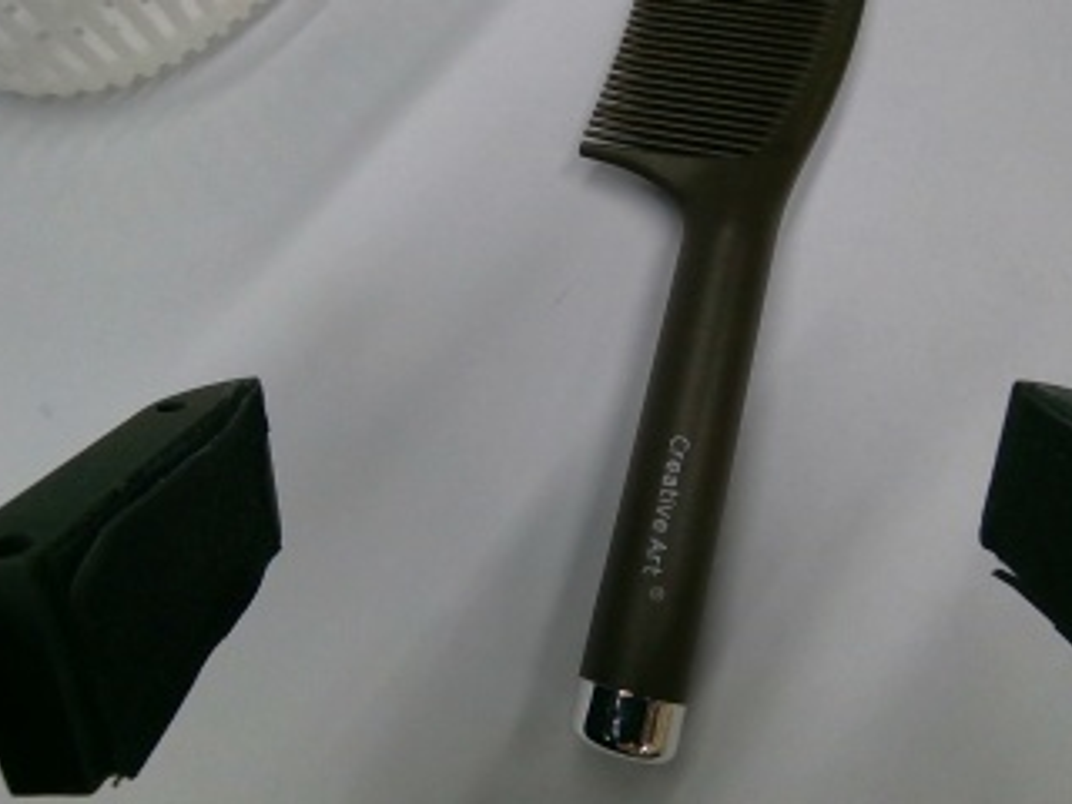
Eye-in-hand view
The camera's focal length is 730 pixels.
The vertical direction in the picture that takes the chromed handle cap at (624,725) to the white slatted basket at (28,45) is up.
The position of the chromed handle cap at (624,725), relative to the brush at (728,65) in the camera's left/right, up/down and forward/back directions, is 2.6 cm left, 12.8 cm down and 4.5 cm back.
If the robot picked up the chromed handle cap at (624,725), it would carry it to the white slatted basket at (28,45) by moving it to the left in the frame.
